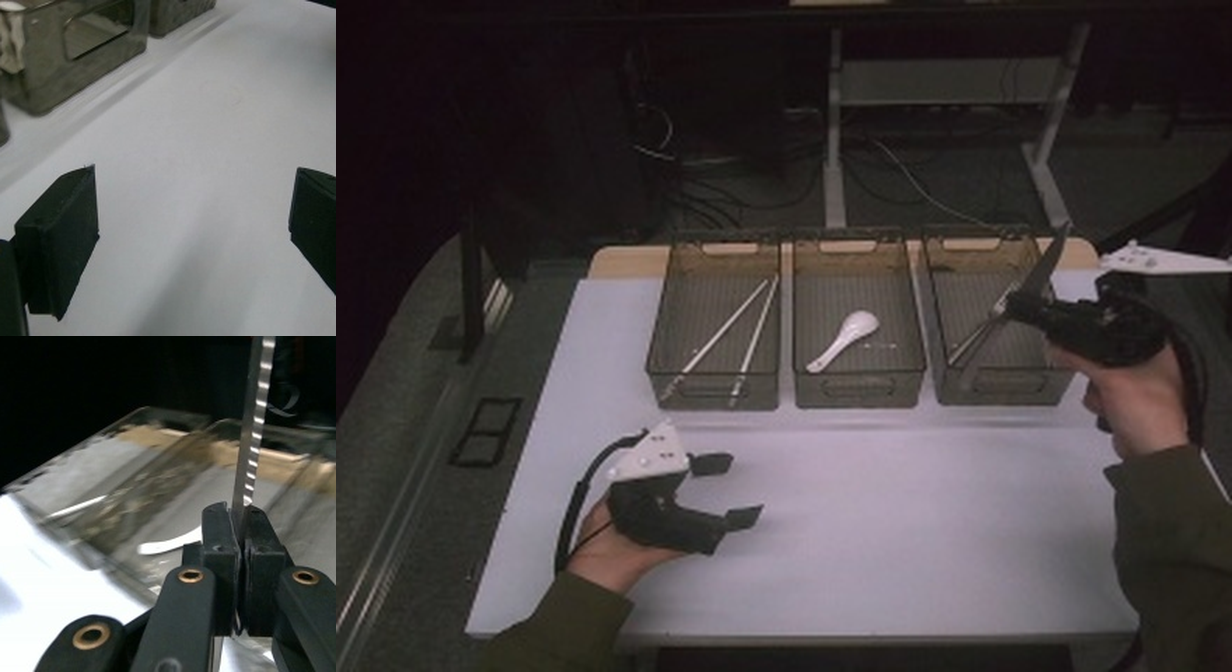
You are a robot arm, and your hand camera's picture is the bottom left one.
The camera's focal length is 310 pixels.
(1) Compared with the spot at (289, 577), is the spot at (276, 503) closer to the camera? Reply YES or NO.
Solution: NO
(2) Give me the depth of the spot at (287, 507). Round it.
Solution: 0.30 meters
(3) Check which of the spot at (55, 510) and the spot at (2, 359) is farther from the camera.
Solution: The spot at (2, 359)
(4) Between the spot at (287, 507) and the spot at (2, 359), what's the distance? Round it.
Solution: 0.75 meters
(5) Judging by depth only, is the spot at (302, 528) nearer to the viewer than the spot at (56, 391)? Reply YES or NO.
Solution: YES
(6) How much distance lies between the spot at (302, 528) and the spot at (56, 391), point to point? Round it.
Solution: 0.78 meters
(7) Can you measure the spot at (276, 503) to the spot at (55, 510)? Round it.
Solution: 0.33 meters
